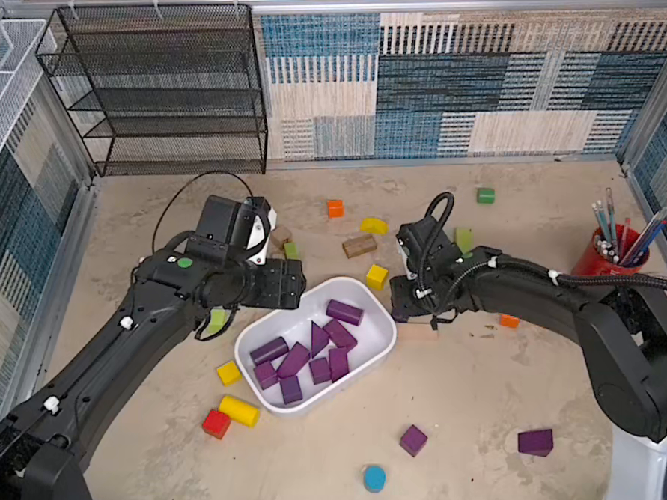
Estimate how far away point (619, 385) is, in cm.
51.8
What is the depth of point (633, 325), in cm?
57.1
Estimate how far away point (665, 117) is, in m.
1.146
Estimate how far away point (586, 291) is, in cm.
57.4
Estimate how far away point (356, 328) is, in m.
0.972
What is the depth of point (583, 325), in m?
0.523
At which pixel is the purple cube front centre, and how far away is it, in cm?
(413, 438), 84.6 cm
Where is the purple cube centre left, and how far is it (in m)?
(266, 375), 0.905 m
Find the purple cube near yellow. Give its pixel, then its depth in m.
(320, 368), 0.917 m
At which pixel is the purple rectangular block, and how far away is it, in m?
(297, 356), 0.935 m
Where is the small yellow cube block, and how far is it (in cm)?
(227, 374), 91.1 cm
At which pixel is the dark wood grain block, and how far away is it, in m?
(364, 243), 1.089 m
